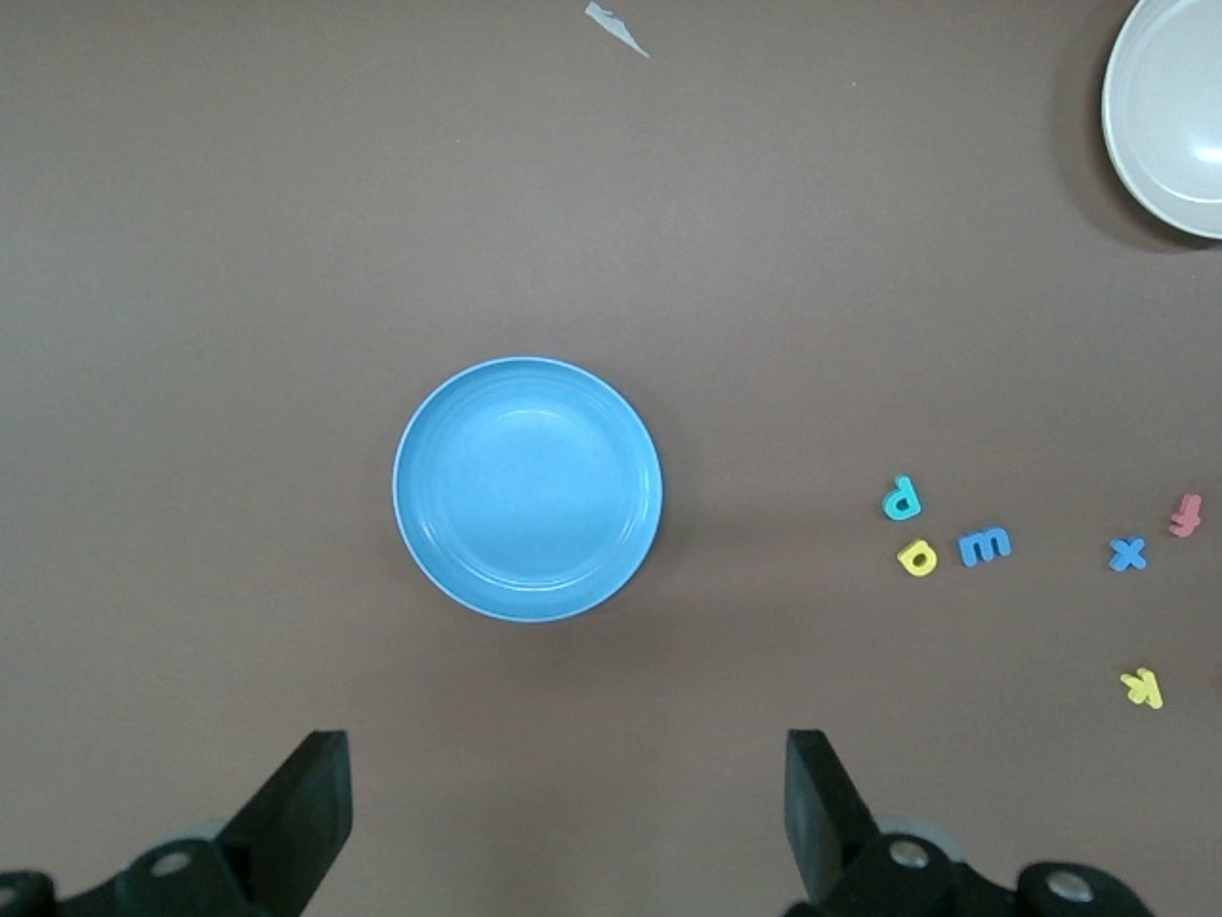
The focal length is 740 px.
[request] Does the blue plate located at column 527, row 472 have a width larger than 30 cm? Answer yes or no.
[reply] No
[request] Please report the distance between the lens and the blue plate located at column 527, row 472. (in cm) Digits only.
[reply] 56
